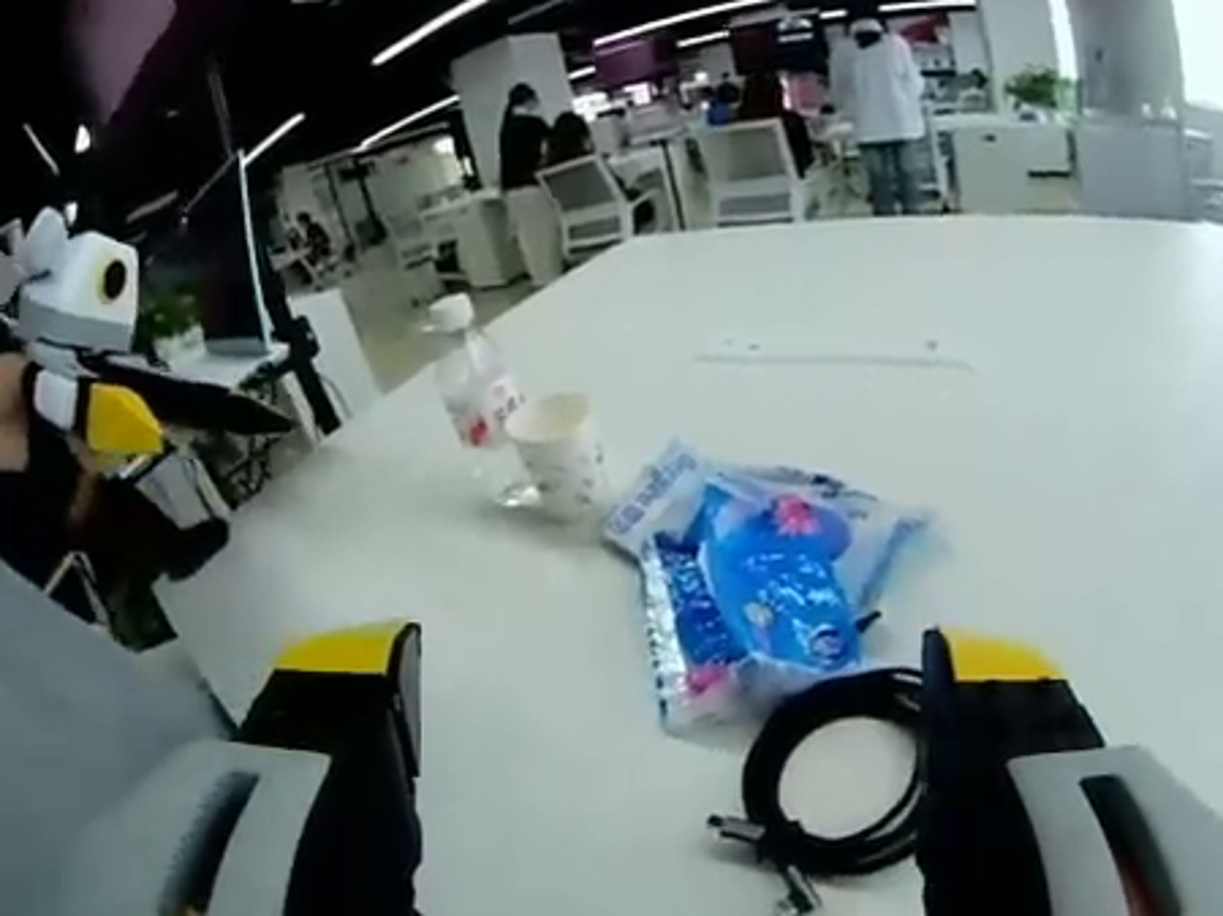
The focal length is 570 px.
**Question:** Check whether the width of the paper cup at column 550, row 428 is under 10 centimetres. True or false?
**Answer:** true

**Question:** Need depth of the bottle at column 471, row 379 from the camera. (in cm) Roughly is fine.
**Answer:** That's 41 centimetres.

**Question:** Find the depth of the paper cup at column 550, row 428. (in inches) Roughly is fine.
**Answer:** That's 17 inches.

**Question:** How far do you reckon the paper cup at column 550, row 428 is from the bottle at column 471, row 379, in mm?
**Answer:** Straight line: 71 millimetres.

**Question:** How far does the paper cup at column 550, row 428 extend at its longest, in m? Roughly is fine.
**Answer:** Estimated 0.10 metres.

